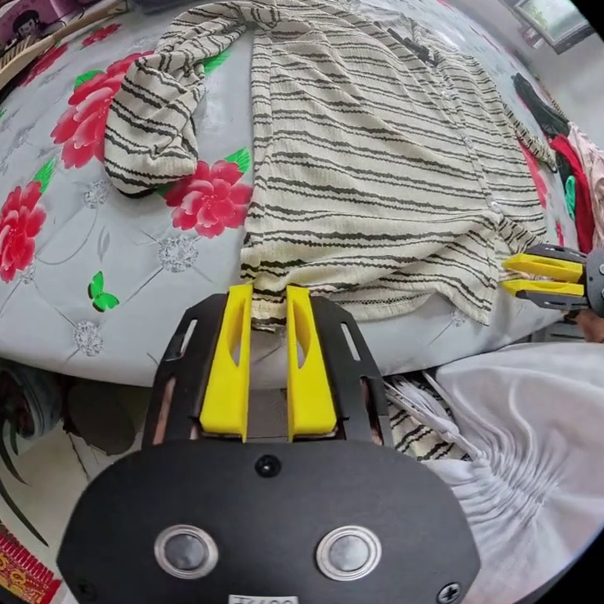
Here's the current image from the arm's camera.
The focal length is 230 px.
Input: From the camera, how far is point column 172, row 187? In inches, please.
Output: I'd estimate 7.3 in.
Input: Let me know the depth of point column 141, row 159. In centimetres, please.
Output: Looks like 14.7 cm.
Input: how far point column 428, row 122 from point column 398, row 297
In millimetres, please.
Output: I'd say 283 mm.
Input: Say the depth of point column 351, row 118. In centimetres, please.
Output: Looks like 22.7 cm.
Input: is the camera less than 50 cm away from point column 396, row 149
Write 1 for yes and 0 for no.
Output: 1
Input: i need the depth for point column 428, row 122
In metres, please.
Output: About 0.255 m.
